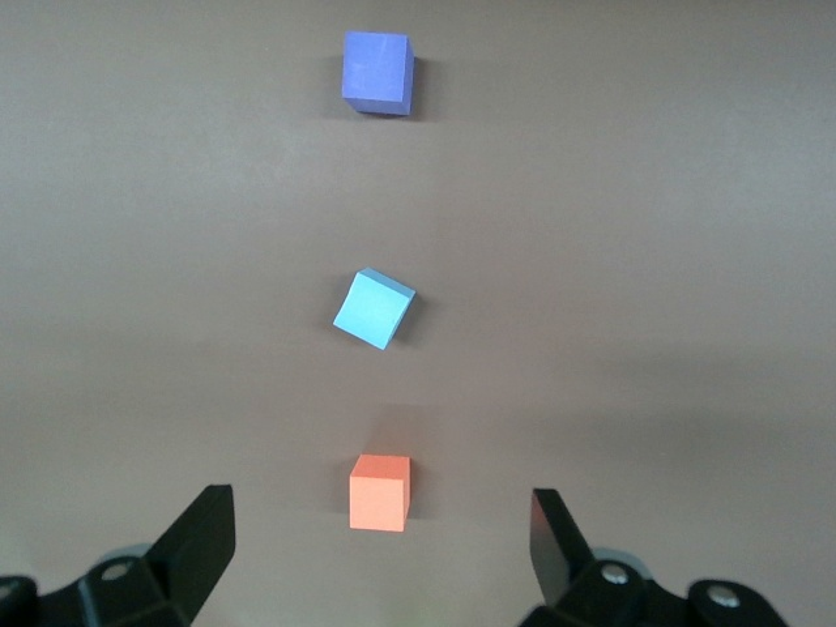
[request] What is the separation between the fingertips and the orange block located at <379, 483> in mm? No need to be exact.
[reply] ~408 millimeters.
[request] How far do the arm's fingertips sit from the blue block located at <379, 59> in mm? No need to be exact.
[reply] ~434 millimeters.
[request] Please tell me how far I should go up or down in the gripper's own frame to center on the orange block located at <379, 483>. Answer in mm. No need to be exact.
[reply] Down: 168 millimeters.
